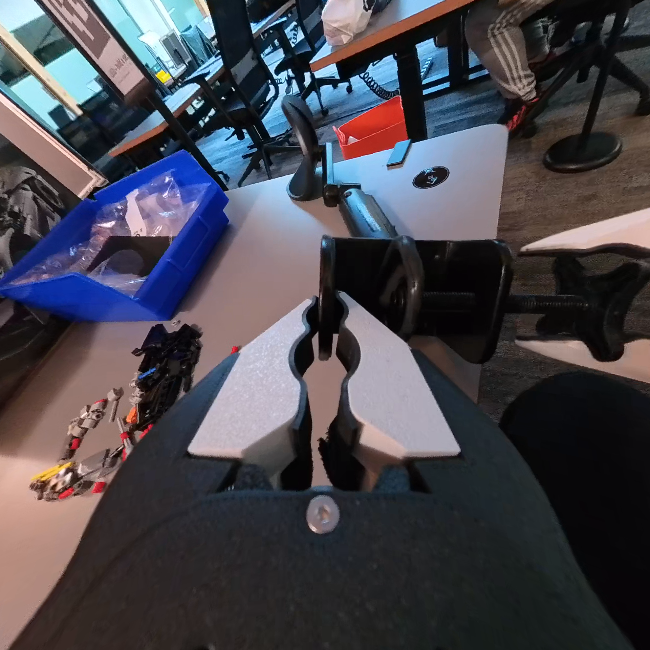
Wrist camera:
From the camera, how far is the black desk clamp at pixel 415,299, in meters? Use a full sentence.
Relative to the camera, the black desk clamp at pixel 415,299 sits at a depth of 0.113 m.
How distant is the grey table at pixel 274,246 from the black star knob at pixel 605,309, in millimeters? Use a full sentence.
The distance from the black star knob at pixel 605,309 to the grey table at pixel 274,246 is 296 mm.
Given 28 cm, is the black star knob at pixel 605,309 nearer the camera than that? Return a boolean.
True
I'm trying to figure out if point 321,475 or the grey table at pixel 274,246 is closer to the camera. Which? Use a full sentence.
Measured from the camera, the closer of point 321,475 and the grey table at pixel 274,246 is point 321,475.
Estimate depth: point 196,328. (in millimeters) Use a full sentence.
In this image, the depth of point 196,328 is roughly 307 mm.
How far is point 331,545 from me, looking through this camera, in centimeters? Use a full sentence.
The camera is separated from point 331,545 by 4.5 cm.
